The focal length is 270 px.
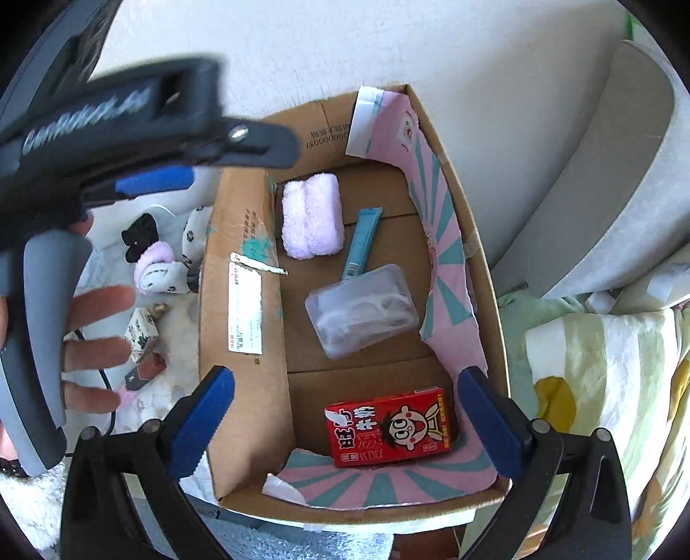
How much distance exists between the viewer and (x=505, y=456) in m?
0.06

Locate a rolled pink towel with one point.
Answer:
[311, 220]

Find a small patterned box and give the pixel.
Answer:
[140,334]

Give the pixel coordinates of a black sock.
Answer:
[138,235]

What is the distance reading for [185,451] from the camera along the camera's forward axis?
0.06 metres

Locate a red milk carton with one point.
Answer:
(388,427)

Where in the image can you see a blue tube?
(360, 246)

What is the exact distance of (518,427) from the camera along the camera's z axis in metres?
0.06

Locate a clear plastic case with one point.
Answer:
(362, 310)
